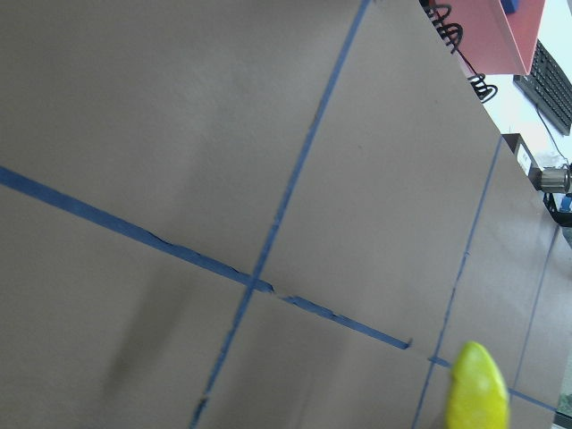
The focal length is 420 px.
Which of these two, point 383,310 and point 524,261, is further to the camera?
point 524,261

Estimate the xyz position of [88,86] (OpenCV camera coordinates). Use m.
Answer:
(-0.132, -0.087, 0.277)

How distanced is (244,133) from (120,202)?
4.83 inches

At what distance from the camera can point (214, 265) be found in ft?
1.166

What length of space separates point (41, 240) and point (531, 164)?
3.227 feet

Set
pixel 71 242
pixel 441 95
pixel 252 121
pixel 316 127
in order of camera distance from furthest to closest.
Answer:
pixel 441 95 > pixel 316 127 > pixel 252 121 > pixel 71 242

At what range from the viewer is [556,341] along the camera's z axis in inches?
42.44

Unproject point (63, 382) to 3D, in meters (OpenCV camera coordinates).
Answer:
(-0.153, 0.113, 0.283)

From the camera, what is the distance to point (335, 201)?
17.75 inches

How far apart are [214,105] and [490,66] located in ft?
2.096

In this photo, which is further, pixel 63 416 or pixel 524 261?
pixel 524 261

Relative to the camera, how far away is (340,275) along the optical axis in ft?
1.537

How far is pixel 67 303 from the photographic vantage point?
28.0 cm

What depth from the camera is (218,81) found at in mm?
341

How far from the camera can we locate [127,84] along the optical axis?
29.3 centimetres

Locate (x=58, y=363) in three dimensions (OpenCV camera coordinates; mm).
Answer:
(-154, 99, 280)

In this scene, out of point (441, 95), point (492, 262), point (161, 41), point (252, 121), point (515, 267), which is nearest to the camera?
point (161, 41)

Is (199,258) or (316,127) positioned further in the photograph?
(316,127)

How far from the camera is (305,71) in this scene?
0.404 metres

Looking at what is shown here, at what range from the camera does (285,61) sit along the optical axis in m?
0.387

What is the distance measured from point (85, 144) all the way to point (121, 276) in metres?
0.097

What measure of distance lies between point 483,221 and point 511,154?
0.153 meters

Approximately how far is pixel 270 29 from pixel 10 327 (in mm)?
307
